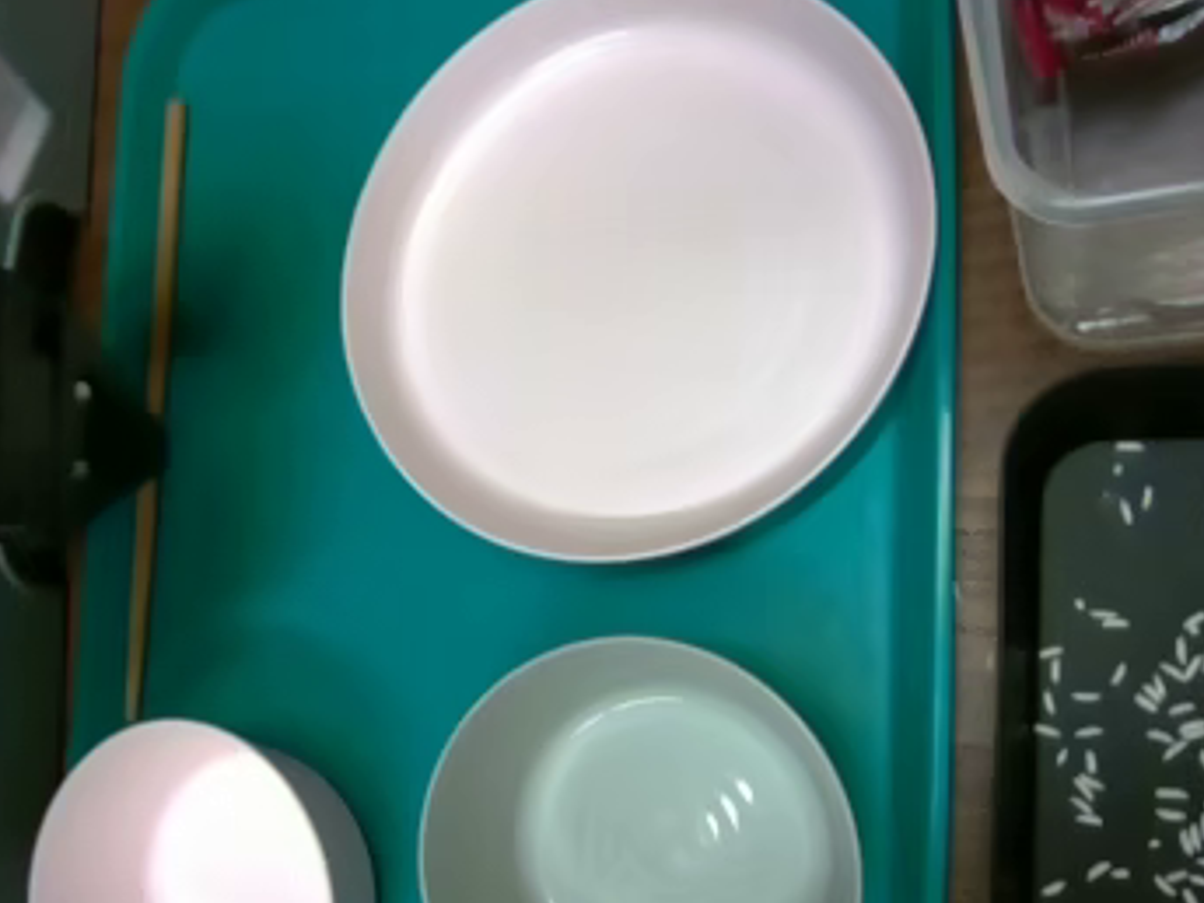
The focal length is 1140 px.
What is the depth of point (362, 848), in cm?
37.2
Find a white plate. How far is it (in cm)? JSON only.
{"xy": [642, 257], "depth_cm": 35.9}
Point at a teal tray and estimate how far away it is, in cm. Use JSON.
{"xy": [348, 614], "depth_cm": 39.5}
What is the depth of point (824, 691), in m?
0.33
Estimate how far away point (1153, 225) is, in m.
0.22
